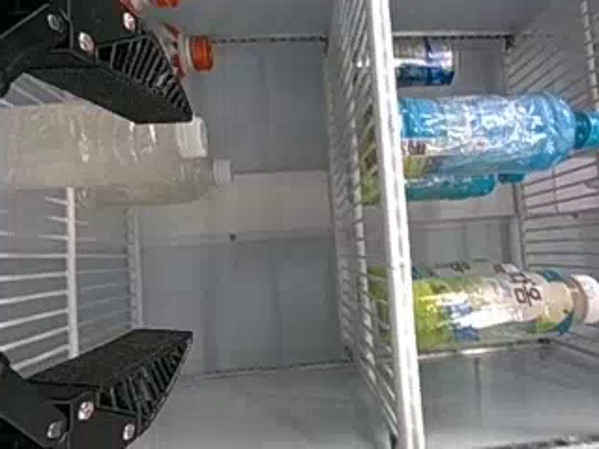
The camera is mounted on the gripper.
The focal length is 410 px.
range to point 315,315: 58.8 cm
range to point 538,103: 30.4 cm
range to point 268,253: 59.7 cm
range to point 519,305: 29.6 cm
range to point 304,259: 59.6 cm
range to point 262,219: 59.0 cm
